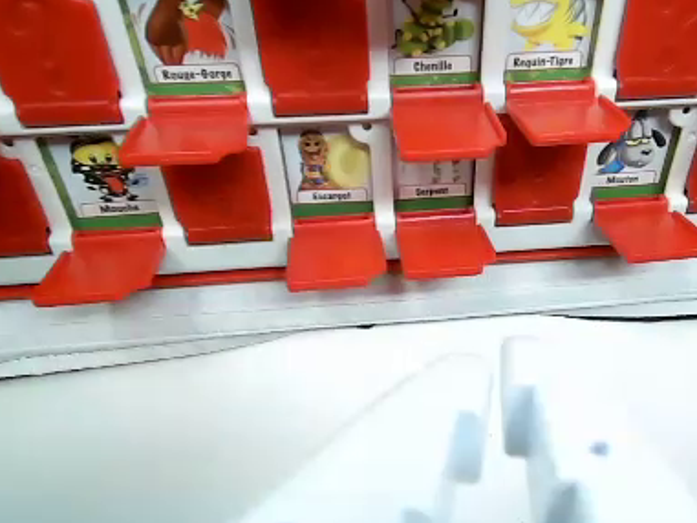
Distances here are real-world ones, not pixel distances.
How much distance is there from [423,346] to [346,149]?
0.254 feet

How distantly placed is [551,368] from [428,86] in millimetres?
111

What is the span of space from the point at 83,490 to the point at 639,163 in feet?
0.69

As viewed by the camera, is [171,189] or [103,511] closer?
[171,189]

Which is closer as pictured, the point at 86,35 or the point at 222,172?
the point at 86,35

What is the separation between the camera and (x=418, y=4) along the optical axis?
16.7cm

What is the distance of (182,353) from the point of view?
0.22 metres

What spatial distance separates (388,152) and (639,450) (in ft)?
0.43

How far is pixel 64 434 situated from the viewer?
0.735ft

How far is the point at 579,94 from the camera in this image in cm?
17.2

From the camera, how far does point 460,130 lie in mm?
159

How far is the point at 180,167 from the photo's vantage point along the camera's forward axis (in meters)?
0.19

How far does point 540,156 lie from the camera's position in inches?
7.31

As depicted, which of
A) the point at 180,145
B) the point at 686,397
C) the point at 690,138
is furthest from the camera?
the point at 686,397

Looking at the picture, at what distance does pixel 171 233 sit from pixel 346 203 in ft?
0.17

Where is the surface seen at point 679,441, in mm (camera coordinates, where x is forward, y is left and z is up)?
(216, -120, -66)

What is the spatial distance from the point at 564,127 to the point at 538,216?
49 millimetres

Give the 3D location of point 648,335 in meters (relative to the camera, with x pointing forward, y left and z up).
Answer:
(0.223, -0.111, -0.027)

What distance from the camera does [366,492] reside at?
0.07 metres

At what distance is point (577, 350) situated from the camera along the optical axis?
223 mm

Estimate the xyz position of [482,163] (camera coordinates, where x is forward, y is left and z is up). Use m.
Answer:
(0.190, -0.040, 0.030)

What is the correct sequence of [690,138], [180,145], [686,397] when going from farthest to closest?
[686,397] > [690,138] > [180,145]
